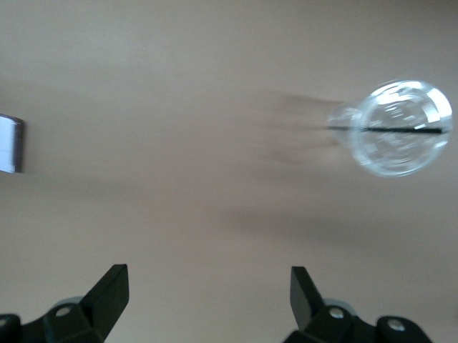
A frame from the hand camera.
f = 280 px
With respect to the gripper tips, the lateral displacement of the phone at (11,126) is 12.3 inches to the left.
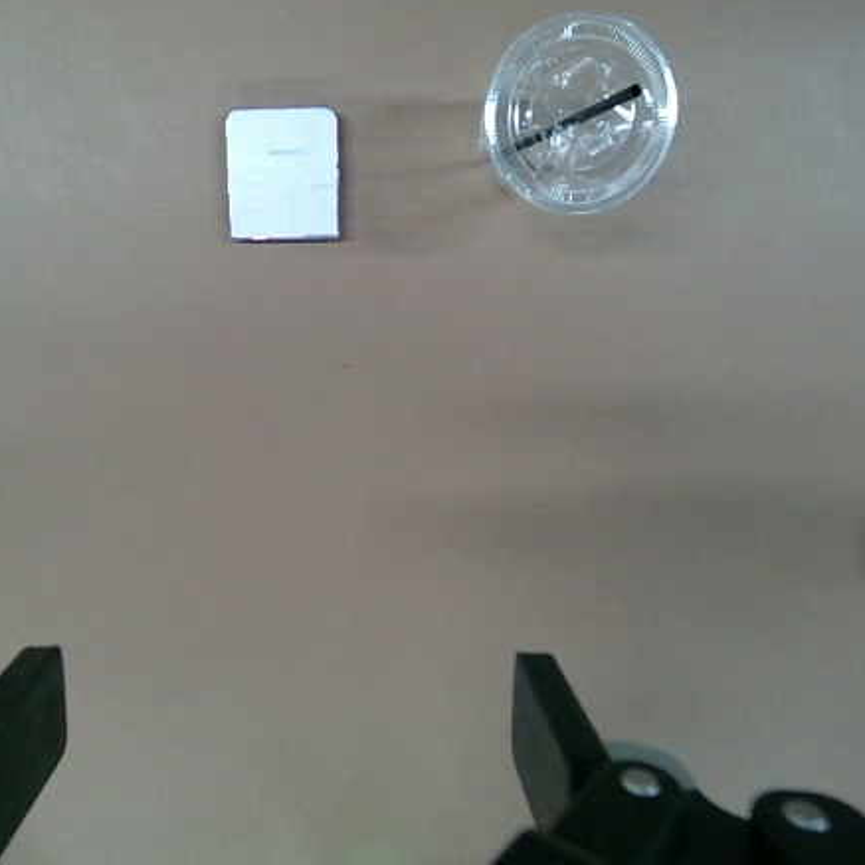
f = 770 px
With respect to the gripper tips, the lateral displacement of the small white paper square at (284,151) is 1.1 inches to the left.
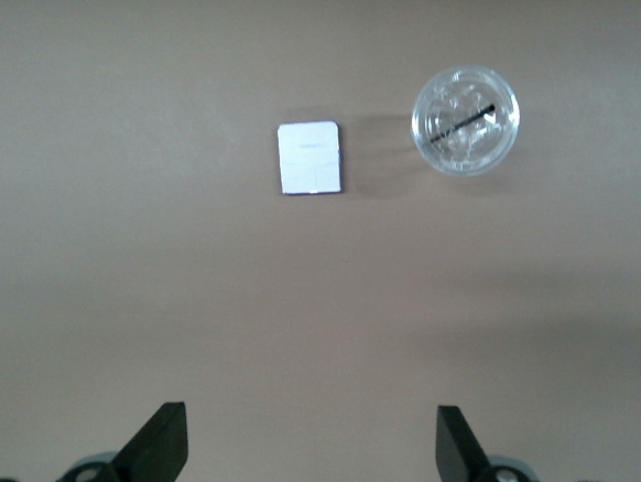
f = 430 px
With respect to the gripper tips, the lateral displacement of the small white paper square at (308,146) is 1.1 inches to the left.
